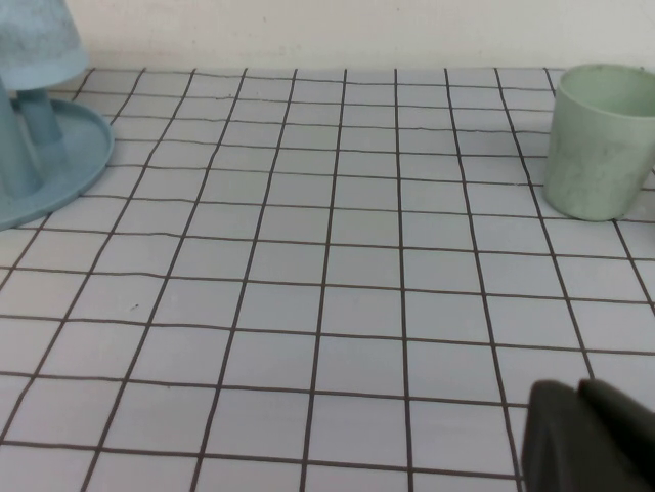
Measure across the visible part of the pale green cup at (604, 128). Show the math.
Real size ≈ 9.8 cm
Opposite edges: (592, 220), (613, 65)
Size in the image = √((613 − 592)² + (220 − 65)²) = 156 px
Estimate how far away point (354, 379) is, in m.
0.297
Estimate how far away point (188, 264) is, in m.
0.353
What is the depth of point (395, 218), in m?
0.389
